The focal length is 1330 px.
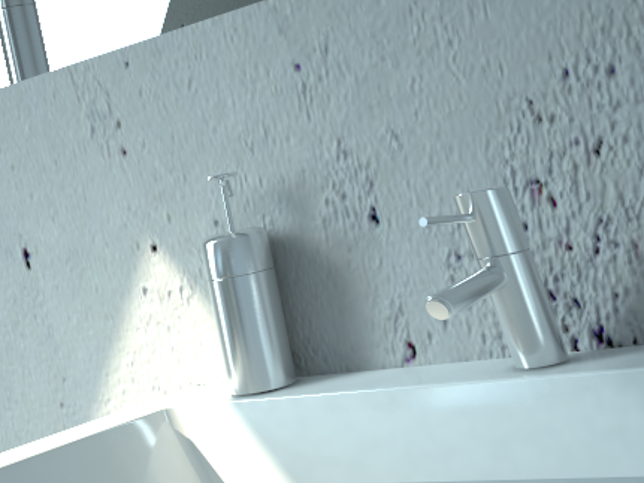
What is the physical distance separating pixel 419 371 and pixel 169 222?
0.31 m

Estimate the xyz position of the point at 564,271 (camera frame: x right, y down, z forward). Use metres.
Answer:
(0.19, 0.02, 1.05)

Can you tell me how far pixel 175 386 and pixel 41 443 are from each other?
21cm

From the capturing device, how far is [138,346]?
1.32 metres

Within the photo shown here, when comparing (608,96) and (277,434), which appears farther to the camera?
(277,434)

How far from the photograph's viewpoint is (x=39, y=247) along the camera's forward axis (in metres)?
1.38

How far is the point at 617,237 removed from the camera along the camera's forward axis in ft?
3.34

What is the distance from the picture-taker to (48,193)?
136 centimetres

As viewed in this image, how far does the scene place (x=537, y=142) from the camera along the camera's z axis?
1044 mm

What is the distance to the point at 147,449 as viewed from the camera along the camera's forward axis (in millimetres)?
1155

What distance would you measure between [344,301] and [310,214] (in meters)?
0.08

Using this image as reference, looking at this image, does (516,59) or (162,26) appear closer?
(516,59)

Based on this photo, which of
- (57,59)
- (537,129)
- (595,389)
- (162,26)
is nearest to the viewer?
(595,389)

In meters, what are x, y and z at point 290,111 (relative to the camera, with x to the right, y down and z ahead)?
(-0.03, -0.11, 1.17)

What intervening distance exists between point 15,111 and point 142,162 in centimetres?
18

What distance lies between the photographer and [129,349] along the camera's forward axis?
4.35 feet

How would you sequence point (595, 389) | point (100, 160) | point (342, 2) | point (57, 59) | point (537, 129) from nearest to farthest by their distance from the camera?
point (595, 389), point (537, 129), point (342, 2), point (100, 160), point (57, 59)

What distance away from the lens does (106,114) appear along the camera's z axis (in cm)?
130

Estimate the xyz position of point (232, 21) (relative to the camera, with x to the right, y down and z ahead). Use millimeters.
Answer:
(-81, -194, 1195)

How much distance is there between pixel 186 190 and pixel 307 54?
0.19m

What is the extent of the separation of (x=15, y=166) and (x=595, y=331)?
2.13 feet

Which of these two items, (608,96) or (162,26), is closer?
(608,96)

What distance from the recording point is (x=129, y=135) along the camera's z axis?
50.6 inches
